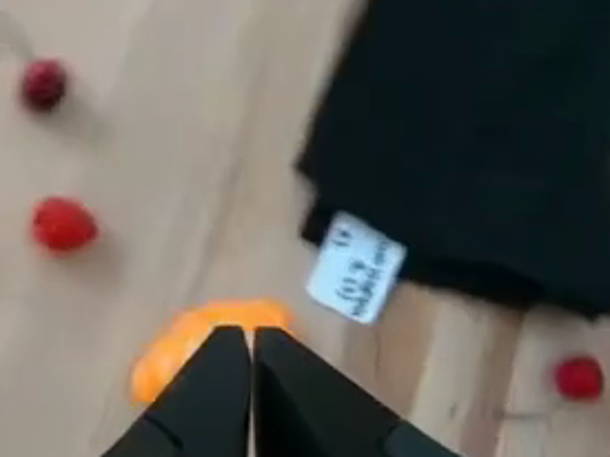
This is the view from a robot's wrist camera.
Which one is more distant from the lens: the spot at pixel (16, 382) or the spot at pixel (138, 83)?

The spot at pixel (138, 83)

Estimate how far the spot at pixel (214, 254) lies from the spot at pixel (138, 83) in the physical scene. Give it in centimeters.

8.9 cm

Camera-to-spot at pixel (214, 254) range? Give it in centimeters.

33.1 cm

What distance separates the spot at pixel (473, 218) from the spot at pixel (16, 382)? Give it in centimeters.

22.8 cm

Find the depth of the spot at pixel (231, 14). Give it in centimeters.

35.9 cm

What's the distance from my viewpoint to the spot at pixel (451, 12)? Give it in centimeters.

39.3 cm

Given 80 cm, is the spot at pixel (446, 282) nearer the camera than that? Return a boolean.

True

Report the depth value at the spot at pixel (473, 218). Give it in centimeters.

36.8 cm

